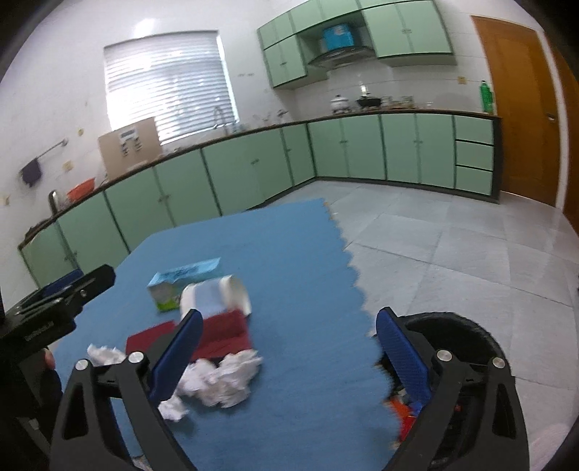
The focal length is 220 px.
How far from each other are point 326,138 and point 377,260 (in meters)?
1.767

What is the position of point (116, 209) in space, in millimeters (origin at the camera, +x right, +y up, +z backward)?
(-1257, 265, -1239)

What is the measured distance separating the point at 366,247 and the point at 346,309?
107.7 centimetres

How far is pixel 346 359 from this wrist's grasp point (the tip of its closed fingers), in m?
0.093

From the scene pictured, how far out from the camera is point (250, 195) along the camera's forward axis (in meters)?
2.062

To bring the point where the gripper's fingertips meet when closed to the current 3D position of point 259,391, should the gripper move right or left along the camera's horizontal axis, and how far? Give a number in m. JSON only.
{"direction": "left", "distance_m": 0.028}

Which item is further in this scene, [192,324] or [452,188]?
[452,188]

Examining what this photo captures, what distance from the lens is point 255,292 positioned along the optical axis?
284mm

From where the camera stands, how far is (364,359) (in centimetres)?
16.9

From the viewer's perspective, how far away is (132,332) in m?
0.251

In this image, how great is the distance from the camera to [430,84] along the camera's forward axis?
60.61 inches

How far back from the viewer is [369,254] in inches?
46.13

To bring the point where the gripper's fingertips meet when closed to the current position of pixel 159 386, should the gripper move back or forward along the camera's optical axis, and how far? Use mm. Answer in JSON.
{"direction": "back", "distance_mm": 71}

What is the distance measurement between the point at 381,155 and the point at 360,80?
1.121 metres

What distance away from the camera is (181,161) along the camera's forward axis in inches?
59.85

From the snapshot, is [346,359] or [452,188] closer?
[346,359]

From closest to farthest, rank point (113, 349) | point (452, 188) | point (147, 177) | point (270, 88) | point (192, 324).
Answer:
1. point (192, 324)
2. point (113, 349)
3. point (147, 177)
4. point (452, 188)
5. point (270, 88)

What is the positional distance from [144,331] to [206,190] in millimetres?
1710

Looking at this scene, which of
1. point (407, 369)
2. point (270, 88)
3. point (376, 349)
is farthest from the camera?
point (270, 88)

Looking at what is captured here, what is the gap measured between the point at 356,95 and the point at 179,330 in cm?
299.9

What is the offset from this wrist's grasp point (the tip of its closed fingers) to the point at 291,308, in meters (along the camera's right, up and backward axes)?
(0.001, -0.034, -0.117)

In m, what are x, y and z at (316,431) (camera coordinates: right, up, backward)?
(0.021, -0.140, -0.124)

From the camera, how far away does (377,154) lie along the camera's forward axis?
199.0 cm

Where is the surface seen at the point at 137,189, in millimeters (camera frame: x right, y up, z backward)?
(-1128, 421, -1330)

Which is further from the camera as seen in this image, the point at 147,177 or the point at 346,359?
the point at 147,177

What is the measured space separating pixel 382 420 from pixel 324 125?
2.602 meters

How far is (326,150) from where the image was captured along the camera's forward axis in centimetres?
239.4
